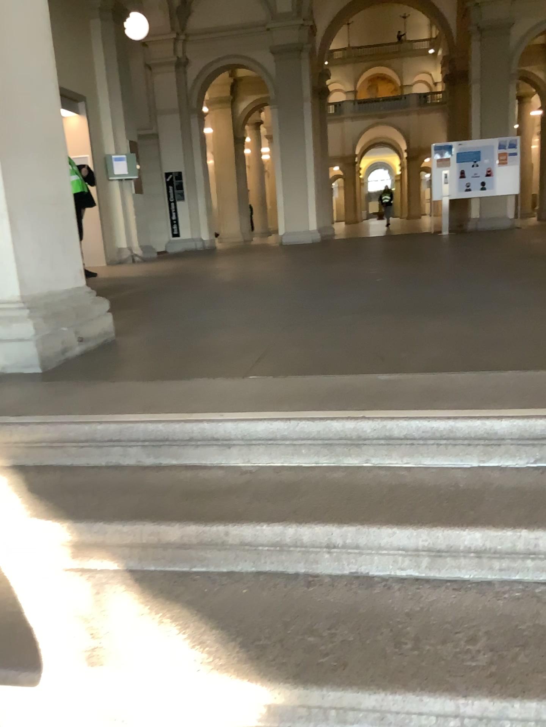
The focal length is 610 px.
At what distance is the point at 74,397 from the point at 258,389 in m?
0.60

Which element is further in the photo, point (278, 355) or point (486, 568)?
point (278, 355)

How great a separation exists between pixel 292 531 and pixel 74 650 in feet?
1.69

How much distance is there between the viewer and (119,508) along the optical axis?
151cm

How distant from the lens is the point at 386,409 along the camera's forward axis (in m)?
1.64

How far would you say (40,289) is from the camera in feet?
8.27

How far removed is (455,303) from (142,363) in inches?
70.7

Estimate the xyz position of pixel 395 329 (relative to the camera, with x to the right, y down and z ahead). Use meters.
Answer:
(0.55, -0.12, 2.70)

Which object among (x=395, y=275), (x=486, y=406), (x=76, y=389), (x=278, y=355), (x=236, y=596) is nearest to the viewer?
(x=236, y=596)

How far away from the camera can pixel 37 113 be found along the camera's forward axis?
8.28 feet

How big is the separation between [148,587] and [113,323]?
86.5 inches

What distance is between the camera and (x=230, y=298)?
409 centimetres

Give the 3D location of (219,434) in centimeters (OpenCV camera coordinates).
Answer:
(-15, 22, 170)

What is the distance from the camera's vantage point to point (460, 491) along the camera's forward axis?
1.47 meters

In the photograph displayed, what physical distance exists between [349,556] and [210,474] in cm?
47

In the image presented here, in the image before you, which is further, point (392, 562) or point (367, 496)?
point (367, 496)

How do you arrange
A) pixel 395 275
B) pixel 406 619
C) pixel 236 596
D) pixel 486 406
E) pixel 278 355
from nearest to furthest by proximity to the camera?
pixel 406 619, pixel 236 596, pixel 486 406, pixel 278 355, pixel 395 275

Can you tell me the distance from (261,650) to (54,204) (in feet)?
6.88

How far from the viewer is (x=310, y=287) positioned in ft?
14.3

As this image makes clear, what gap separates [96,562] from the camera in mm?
1500

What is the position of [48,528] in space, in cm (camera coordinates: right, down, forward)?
(-57, 44, 155)

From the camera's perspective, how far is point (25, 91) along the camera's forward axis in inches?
96.8

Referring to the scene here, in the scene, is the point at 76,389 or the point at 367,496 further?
the point at 76,389
